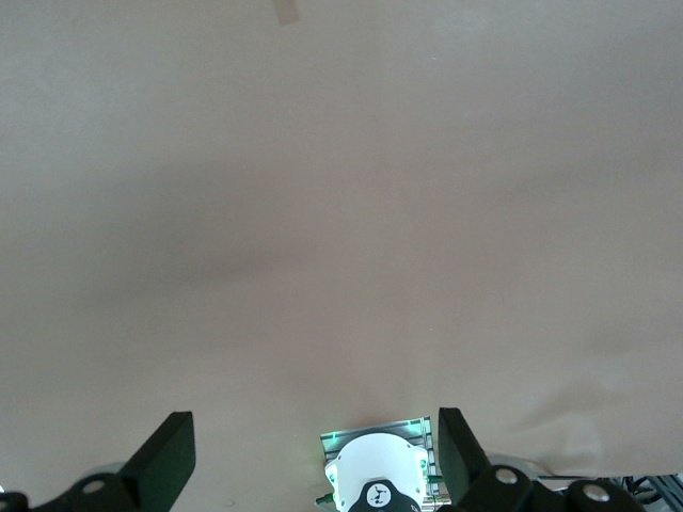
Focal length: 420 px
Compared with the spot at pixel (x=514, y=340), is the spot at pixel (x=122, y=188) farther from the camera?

No

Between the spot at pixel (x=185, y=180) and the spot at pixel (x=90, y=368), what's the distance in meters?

0.350 meters

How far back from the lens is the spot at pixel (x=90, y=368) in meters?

0.639 meters

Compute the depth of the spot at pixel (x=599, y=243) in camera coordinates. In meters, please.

0.598 meters

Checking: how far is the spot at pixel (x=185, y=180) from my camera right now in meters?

0.529 meters

